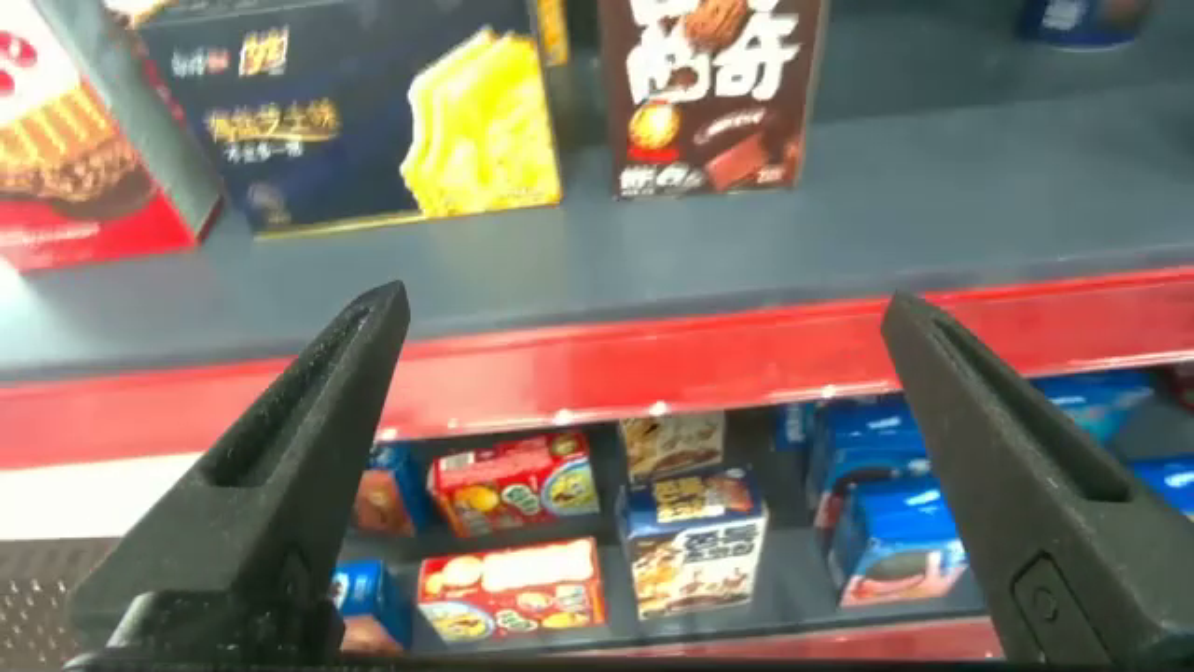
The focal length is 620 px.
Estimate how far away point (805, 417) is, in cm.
64.2
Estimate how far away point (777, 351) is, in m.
0.254
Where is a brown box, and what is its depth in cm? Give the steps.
Location: (711, 58)
Edges: (609, 98), (808, 98)
Size in the image = 808 − 609 = 199 px
Actual size ≈ 8.9 cm
Distance = focal length × actual size ÷ size in the image = 620 × 8.9 ÷ 199 = 27.7 cm
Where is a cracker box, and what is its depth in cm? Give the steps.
Location: (512, 590)
Edges: (418, 605), (599, 580)
Size in the image = √((599 − 418)² + (605 − 580)²) = 183 px
Actual size ≈ 15.8 cm
Distance = focal length × actual size ÷ size in the image = 620 × 15.8 ÷ 183 = 53.5 cm
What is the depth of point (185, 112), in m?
0.269
